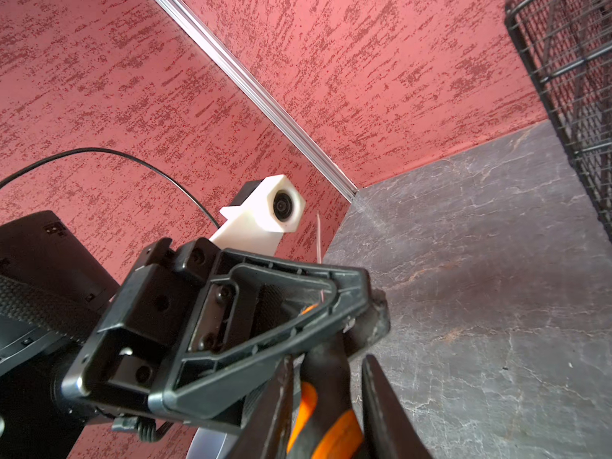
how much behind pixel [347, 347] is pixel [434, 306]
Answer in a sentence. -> That's about 24.0 centimetres.
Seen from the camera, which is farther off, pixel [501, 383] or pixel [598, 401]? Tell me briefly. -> Pixel [501, 383], by depth.
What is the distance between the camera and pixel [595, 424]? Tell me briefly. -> Roughly 18.3 centimetres.
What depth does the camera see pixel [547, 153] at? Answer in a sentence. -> I'd estimate 34.3 centimetres.
